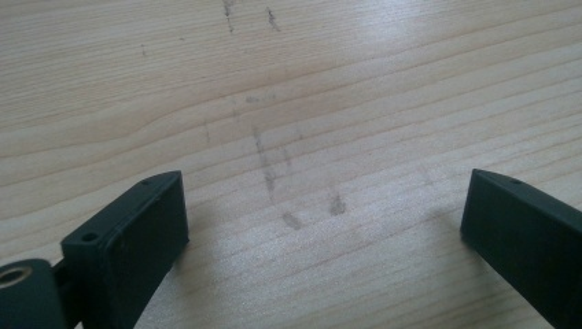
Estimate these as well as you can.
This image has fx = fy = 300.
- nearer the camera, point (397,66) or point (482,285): Point (482,285).
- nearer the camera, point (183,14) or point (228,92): Point (228,92).
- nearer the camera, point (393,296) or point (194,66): Point (393,296).
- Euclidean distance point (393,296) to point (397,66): 96 mm.
